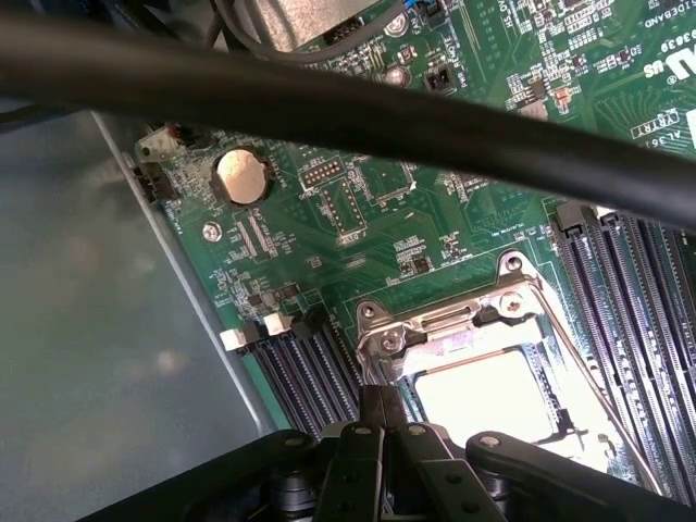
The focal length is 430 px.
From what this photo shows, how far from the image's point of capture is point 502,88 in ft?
0.44

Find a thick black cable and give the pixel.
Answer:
(326, 103)

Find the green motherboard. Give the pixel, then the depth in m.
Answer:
(359, 218), 0.157 m

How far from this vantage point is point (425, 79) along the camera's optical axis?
0.425 feet

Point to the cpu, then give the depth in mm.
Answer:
(492, 398), 157 mm

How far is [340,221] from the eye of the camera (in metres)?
0.16

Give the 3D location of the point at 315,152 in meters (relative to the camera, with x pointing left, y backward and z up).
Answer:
(0.011, -0.154, 0.041)

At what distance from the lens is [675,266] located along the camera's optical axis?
0.13 m

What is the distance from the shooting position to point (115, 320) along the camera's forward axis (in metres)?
0.14

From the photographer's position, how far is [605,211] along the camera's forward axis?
0.12 m

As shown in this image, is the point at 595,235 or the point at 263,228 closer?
the point at 595,235

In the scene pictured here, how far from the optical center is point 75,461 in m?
0.11

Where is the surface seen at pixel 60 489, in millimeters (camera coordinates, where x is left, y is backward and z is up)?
(72, -107, -56)

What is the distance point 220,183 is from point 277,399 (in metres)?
0.09

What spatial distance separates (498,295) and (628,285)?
0.134ft

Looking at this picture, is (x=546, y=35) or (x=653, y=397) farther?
(x=653, y=397)

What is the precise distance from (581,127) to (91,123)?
6.71 inches

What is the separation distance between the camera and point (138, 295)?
0.497ft

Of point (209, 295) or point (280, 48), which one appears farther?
point (209, 295)

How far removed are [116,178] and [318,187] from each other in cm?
7.7
